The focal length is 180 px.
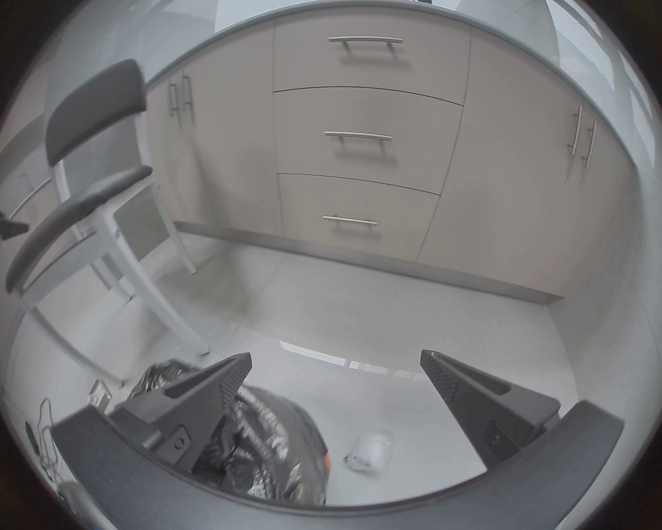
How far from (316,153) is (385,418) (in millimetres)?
655

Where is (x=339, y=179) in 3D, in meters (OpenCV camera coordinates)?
(0.021, -0.226, 0.447)

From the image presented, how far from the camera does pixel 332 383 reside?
0.373 meters

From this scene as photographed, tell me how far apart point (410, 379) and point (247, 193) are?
0.730 metres

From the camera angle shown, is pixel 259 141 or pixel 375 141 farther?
pixel 259 141

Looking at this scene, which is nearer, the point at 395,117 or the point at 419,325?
the point at 395,117

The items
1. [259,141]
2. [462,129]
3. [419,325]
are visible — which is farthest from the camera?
[419,325]

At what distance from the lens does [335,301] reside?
56.1cm

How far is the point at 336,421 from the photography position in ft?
1.013

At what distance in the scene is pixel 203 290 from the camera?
56.2cm

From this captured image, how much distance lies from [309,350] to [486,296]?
707 mm

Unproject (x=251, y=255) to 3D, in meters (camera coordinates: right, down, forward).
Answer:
(-0.339, -0.038, 0.719)

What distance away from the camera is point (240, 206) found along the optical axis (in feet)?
1.923

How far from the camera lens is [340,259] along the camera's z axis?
70.4 centimetres

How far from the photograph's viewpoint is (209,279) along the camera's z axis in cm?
60.4

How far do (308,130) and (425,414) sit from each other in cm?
73.8

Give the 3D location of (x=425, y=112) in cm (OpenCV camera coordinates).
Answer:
(20.5, -33.1, 28.8)

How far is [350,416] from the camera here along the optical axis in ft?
1.041

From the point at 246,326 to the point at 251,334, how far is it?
30mm

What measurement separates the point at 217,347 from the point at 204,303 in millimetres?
184

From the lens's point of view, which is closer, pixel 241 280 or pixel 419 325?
pixel 419 325

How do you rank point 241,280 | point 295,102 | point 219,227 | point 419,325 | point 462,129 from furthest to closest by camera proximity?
point 219,227, point 241,280, point 419,325, point 295,102, point 462,129

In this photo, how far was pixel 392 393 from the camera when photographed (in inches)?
13.91
